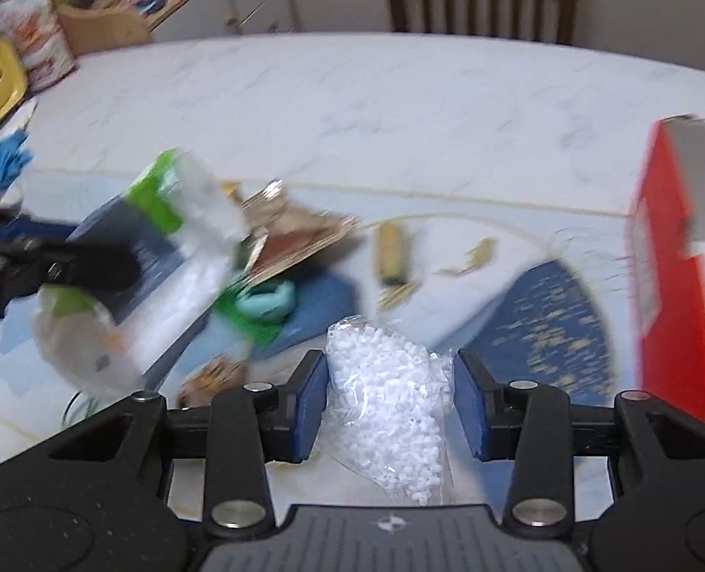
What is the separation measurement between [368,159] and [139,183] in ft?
1.005

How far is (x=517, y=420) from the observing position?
0.096 metres

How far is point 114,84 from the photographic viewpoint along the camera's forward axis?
0.682 metres

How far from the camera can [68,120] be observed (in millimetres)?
640

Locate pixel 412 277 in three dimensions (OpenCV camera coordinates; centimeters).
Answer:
(4.4, -0.6, 37.5)

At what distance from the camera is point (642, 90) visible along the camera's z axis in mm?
479

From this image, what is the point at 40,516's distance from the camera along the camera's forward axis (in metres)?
0.052

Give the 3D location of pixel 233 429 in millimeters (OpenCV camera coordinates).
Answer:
(-20, 24, 82)

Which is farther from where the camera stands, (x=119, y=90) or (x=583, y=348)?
(x=119, y=90)

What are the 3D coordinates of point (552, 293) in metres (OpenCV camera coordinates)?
(0.141, 0.007, 0.345)

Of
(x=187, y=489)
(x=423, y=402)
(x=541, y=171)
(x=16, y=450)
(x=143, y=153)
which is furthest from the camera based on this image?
(x=143, y=153)

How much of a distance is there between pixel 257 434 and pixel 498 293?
298 millimetres

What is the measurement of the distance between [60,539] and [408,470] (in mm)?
105

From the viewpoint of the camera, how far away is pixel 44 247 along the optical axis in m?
0.163

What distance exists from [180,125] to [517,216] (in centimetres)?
39.9

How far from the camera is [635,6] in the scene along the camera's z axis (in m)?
1.002

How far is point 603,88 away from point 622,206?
0.193 m

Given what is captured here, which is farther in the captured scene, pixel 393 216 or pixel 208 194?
pixel 393 216

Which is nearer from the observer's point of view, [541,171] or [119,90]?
[541,171]

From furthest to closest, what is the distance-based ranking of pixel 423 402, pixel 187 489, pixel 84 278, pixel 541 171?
pixel 541 171 > pixel 187 489 > pixel 84 278 > pixel 423 402

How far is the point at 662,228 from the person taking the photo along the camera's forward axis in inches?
10.69

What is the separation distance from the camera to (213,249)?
0.194 m

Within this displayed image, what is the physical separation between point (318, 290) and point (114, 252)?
0.205 meters
